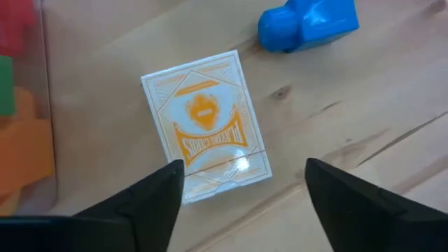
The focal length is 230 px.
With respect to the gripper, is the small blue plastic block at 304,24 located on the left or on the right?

That's right.

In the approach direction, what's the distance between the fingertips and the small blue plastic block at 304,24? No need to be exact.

I'd say 6 centimeters.

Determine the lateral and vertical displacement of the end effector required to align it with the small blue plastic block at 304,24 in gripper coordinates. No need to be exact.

You'd move 4 centimeters right and 7 centimeters up.

